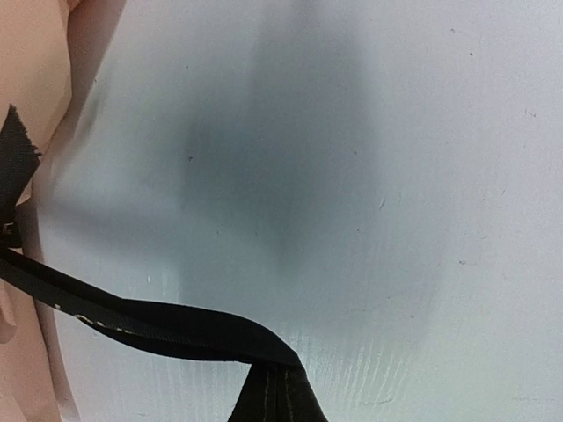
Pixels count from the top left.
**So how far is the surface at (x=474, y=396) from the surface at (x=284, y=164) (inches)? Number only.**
5.9

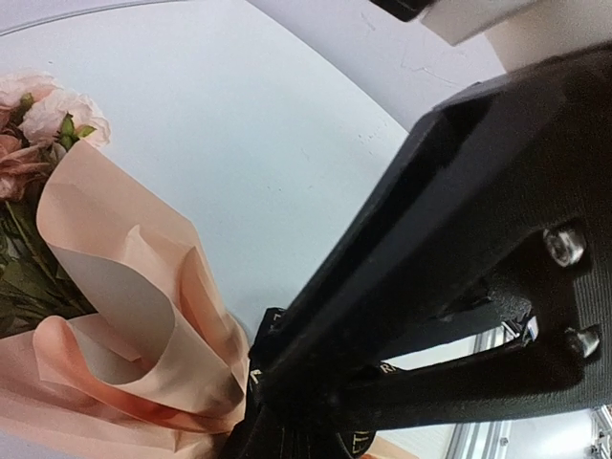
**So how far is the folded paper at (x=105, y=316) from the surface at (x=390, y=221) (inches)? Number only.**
5.0

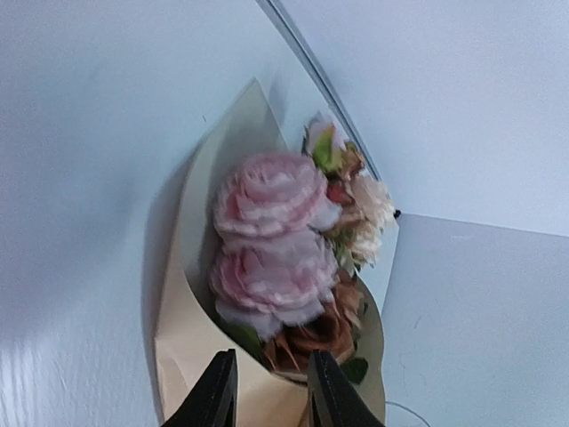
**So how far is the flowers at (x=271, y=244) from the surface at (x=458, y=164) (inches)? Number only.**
16.4

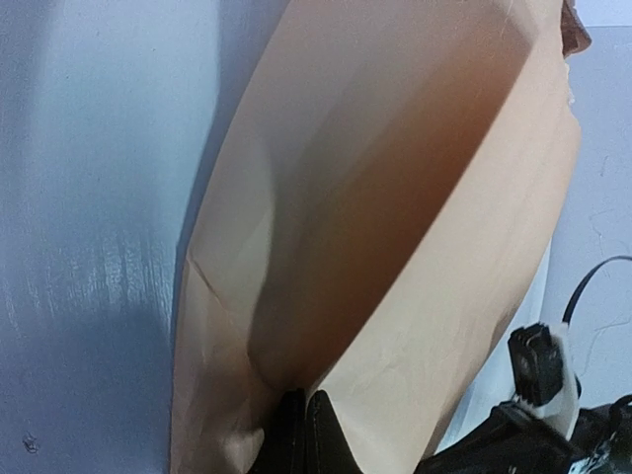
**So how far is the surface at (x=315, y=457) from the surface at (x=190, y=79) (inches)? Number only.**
3.3

